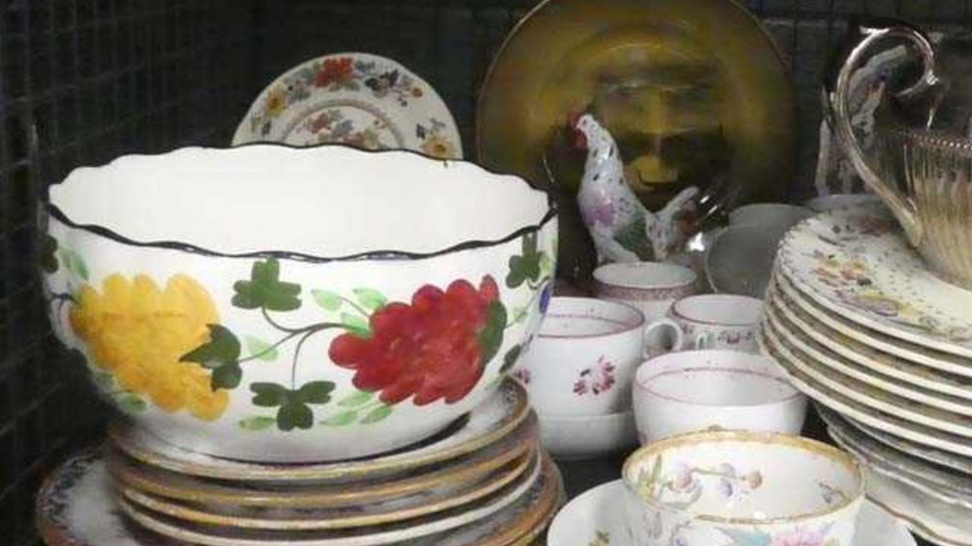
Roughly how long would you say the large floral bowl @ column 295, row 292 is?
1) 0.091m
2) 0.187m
2)
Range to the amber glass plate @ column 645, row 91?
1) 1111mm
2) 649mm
1)
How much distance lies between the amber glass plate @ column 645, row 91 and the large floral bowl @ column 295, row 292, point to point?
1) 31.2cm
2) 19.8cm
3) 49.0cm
3)
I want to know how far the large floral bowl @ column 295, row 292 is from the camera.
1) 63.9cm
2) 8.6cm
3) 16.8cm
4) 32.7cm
1)
